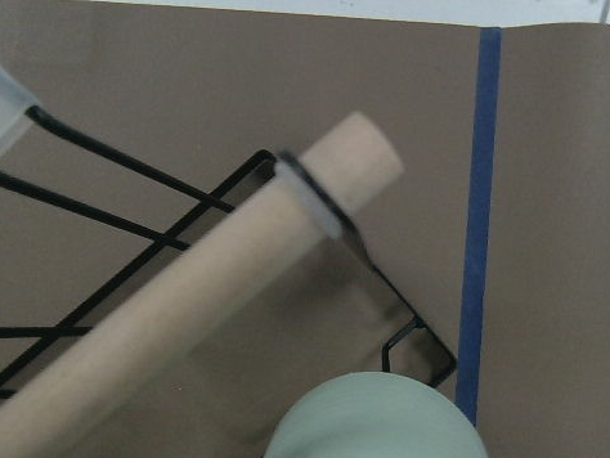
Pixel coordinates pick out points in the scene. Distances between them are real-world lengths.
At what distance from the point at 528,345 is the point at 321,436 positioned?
0.159m

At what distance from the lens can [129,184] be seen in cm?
29.3

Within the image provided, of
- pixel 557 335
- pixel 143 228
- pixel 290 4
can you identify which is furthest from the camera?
pixel 290 4

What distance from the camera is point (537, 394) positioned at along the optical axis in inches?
10.27

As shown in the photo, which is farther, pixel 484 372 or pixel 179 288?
pixel 484 372

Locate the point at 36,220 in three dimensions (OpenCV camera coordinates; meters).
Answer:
(-0.128, -0.004, 0.296)

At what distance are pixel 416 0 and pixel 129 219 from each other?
23.2 centimetres

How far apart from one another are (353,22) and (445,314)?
145mm

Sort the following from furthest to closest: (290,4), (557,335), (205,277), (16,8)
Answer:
(290,4)
(16,8)
(557,335)
(205,277)

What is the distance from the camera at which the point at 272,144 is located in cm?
28.7

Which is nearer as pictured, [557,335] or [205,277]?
[205,277]

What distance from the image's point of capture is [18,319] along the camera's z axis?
0.954 feet

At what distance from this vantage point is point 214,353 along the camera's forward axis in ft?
0.912

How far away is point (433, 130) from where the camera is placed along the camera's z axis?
28.0cm

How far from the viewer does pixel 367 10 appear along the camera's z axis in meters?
0.392

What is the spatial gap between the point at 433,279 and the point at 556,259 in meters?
0.057

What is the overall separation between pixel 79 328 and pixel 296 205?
0.220 meters

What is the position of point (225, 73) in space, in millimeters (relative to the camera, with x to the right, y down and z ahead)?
(-37, -74, 293)

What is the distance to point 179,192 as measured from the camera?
29.0cm

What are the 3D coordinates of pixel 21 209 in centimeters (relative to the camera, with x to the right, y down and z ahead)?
(-13.5, -0.9, 29.7)

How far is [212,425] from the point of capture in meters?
0.274

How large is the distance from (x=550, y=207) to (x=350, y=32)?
0.410 feet

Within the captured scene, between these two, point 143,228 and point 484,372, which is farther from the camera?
point 143,228
